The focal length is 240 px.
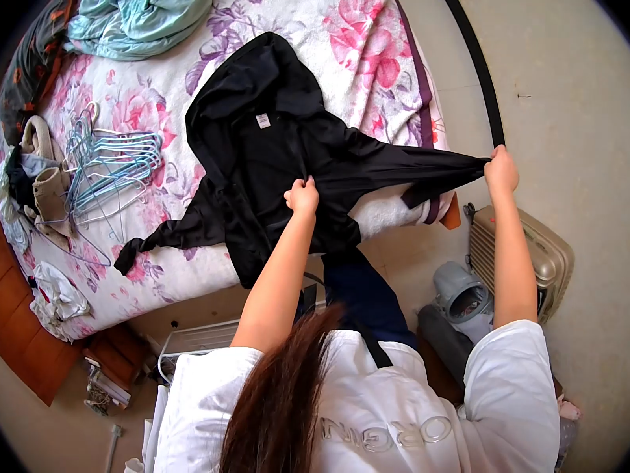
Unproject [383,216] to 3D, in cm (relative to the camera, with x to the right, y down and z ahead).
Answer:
(15.7, -4.7, 54.2)

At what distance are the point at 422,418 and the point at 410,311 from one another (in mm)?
1377

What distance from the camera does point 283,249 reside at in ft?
1.217

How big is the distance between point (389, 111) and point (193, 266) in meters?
0.602

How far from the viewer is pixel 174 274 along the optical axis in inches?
23.68

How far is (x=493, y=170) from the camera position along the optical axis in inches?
13.56

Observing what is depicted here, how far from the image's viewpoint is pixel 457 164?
1.347ft

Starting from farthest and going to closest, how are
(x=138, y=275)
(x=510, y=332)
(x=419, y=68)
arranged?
(x=138, y=275) → (x=419, y=68) → (x=510, y=332)

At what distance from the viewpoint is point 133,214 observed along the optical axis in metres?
0.506

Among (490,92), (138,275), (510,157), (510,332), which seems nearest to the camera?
(510,332)

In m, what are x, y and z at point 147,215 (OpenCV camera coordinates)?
(-0.433, -0.059, 0.516)

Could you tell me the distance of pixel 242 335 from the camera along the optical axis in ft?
0.934

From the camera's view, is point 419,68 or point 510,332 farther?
point 419,68

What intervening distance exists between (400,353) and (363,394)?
19.5cm

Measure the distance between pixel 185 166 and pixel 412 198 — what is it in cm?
51.8

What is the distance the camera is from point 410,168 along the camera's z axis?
1.443ft

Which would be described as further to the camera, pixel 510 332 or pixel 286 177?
pixel 286 177

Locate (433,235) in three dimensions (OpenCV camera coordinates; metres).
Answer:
(0.694, -0.011, 1.298)

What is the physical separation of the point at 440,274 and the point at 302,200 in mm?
1178

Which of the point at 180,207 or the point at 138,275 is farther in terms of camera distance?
the point at 138,275

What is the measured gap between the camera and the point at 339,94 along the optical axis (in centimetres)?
40.9

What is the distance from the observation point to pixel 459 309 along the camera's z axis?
3.836 feet

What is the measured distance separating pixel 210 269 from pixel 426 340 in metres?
1.277
